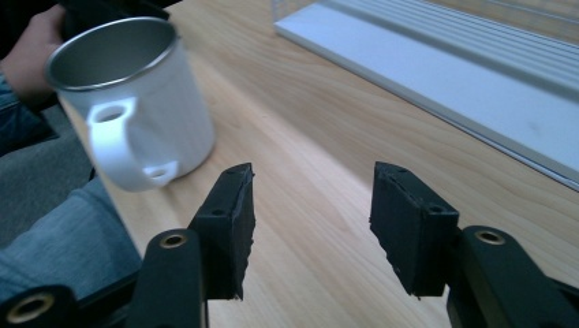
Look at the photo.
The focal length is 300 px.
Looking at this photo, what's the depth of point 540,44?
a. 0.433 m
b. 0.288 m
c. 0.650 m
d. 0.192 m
b

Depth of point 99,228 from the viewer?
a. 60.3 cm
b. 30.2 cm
b

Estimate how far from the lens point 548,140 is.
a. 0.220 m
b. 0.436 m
a

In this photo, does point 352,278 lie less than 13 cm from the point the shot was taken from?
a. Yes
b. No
b

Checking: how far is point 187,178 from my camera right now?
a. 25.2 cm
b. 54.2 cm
a

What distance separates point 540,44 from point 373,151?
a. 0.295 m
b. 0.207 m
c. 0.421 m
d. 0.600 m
b

